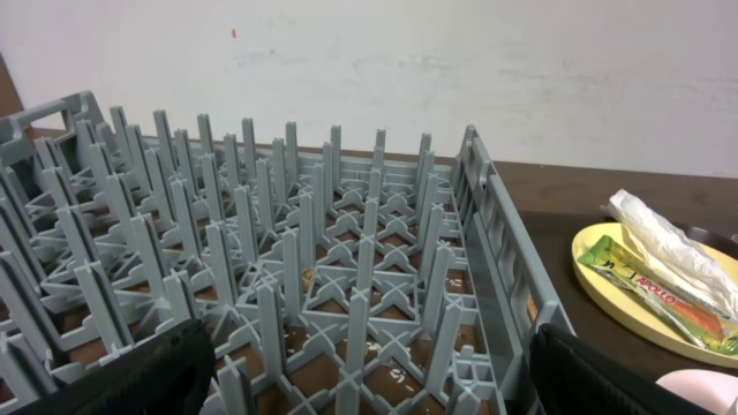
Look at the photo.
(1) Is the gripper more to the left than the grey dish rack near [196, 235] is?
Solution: No
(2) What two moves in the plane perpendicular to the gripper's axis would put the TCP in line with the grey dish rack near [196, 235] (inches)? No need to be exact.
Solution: Shift 6 inches to the left and 4 inches down.
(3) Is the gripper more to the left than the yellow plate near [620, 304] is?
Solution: Yes
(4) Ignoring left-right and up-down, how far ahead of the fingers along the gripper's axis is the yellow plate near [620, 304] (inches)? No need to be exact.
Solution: 8 inches ahead.
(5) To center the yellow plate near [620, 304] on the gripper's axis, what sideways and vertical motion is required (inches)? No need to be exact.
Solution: Aligning the claw with the yellow plate near [620, 304] in the tool frame takes 9 inches to the right and 6 inches down.
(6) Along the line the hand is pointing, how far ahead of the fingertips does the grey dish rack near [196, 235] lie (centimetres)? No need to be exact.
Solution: Something like 22 centimetres.
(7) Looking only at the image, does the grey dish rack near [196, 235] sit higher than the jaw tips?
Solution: Yes.
